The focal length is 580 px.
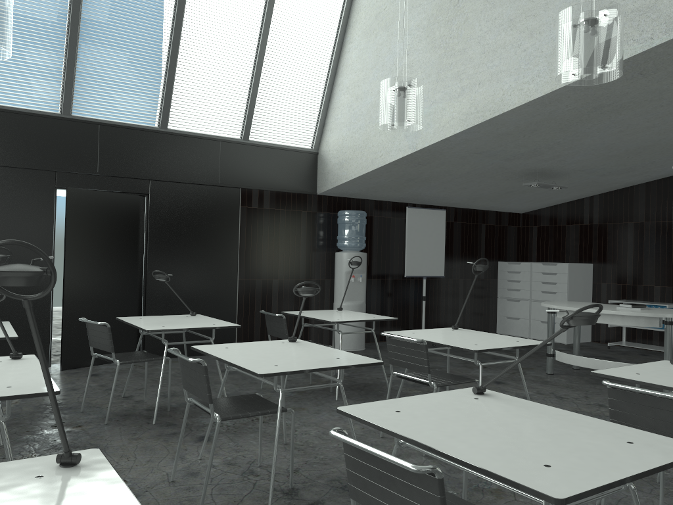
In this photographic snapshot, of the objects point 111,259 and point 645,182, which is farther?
point 645,182

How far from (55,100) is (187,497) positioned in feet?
15.1

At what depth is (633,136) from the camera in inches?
234

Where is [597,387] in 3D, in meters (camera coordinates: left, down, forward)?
(-2.46, 1.28, 5.51)

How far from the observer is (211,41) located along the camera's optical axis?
21.3ft

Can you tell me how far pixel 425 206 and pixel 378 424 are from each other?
6966 millimetres

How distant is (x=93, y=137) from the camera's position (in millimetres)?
6079

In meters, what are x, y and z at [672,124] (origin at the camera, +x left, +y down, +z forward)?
(-3.26, -1.24, 5.65)

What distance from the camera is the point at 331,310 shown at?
5.71m

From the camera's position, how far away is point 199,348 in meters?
3.25

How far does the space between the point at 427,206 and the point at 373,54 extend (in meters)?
2.66

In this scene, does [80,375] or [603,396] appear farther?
[80,375]

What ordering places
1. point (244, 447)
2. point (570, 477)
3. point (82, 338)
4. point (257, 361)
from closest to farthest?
point (570, 477) → point (257, 361) → point (244, 447) → point (82, 338)

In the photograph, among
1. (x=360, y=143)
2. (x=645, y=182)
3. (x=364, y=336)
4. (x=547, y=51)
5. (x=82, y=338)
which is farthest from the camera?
(x=645, y=182)

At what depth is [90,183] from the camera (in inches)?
239

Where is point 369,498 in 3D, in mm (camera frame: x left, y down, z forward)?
(-92, 682, 1619)

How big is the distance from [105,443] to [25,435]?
1.85 ft

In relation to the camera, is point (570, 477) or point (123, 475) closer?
point (570, 477)

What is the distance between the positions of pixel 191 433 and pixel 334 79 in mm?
4963

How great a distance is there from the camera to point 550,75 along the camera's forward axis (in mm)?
4681

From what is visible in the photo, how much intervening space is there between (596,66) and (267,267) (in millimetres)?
4741

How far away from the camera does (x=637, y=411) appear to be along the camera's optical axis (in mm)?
2335

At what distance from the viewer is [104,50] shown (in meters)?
5.97
